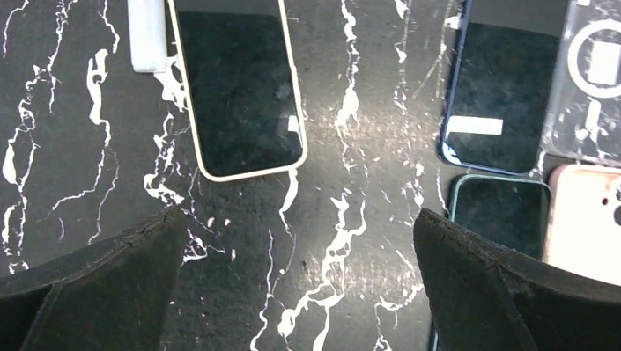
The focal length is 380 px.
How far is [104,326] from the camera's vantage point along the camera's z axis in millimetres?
89

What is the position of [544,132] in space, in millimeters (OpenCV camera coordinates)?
(172, -32, 279)

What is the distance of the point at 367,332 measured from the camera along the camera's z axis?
0.920 feet

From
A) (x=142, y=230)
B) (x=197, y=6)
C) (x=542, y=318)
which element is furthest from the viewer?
(x=197, y=6)

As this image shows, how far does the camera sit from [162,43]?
0.256 metres

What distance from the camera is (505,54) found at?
269 millimetres

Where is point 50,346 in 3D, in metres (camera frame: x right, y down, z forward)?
(-0.049, 0.032, 0.070)

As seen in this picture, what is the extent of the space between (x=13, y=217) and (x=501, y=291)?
309mm

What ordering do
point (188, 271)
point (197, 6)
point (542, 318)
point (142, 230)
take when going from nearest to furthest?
point (542, 318) → point (142, 230) → point (197, 6) → point (188, 271)

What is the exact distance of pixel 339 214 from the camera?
275mm

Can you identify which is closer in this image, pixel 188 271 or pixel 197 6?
pixel 197 6

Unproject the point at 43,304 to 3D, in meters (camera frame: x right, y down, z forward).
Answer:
(-0.049, 0.024, 0.068)

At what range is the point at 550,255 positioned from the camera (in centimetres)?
27.7

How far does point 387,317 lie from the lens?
280mm

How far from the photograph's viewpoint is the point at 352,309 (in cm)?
27.9

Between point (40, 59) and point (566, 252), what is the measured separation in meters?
0.401

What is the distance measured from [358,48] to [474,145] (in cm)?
10.7

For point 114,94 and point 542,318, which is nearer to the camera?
point 542,318

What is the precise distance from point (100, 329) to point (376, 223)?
21.2 cm

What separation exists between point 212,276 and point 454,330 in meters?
0.198

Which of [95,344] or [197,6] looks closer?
[95,344]

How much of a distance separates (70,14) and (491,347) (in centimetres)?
30.9

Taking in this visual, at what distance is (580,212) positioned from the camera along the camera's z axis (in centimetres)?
27.9
